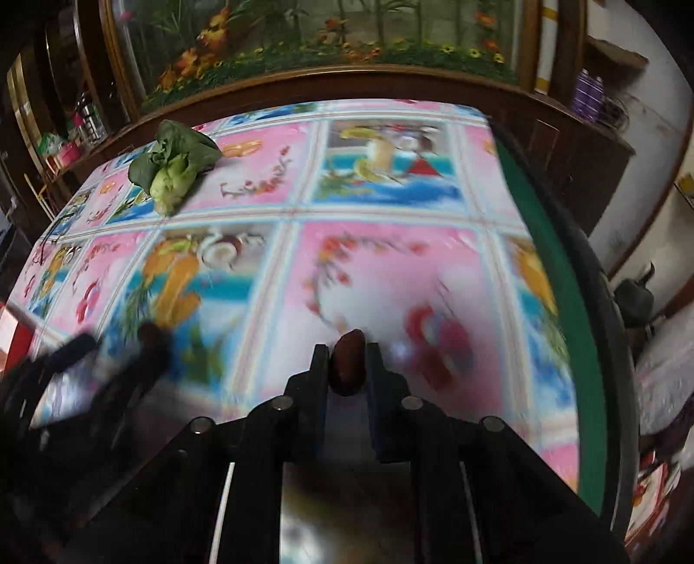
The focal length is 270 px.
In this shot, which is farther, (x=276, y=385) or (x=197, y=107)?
(x=197, y=107)

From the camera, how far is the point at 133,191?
0.27m

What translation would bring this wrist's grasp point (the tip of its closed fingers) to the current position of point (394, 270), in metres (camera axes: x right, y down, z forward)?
(0.029, -0.046, 0.028)

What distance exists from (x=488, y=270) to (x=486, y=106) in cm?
98.9

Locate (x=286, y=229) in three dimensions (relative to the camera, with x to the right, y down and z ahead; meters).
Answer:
(-0.041, -0.040, 0.185)

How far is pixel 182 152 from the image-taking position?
208mm

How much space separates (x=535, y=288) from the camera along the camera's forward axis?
5.56 inches

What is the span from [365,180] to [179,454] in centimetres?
22.2

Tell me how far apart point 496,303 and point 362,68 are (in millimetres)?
962

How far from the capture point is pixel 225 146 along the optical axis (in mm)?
263

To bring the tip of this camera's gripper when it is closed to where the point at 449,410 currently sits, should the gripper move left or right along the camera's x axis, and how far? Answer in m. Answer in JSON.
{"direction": "right", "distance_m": 0.048}

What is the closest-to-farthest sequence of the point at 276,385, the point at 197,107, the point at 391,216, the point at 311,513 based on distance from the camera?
the point at 311,513 < the point at 276,385 < the point at 391,216 < the point at 197,107

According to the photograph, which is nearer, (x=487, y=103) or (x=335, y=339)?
(x=335, y=339)

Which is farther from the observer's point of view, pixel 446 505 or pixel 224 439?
pixel 224 439

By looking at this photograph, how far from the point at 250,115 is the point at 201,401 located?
1.085 feet

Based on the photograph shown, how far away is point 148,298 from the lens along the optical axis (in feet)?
0.52

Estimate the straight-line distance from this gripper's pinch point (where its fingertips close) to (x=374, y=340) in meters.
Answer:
0.02

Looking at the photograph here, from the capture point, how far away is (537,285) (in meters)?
0.14

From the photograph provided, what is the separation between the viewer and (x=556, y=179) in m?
0.78

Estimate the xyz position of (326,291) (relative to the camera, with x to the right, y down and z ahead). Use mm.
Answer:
(-10, 3, 152)

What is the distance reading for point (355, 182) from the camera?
0.700 ft

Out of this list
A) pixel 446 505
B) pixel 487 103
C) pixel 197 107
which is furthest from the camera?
pixel 197 107

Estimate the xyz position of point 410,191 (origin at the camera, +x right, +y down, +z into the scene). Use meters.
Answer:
(0.054, -0.076, 0.202)

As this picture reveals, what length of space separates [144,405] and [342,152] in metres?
0.26

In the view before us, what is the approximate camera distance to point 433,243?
6.61 inches

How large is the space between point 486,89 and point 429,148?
861 mm

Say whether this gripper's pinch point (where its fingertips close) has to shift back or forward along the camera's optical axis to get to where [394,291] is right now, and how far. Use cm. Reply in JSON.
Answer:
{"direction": "forward", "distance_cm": 1.9}
